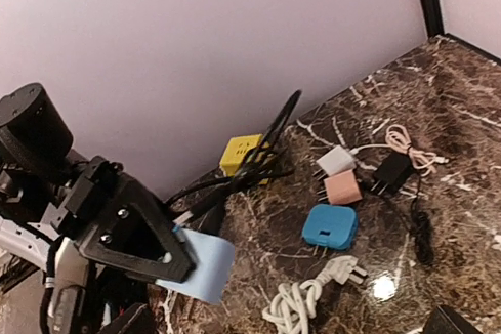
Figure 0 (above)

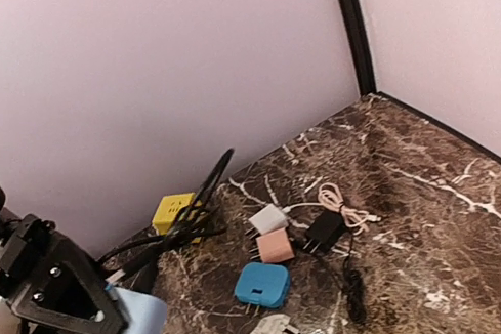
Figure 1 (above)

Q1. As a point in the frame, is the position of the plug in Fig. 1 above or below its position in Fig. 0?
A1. Below

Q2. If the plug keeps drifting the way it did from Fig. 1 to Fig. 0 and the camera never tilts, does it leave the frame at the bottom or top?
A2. Top

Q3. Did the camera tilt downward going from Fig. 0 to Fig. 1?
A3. No

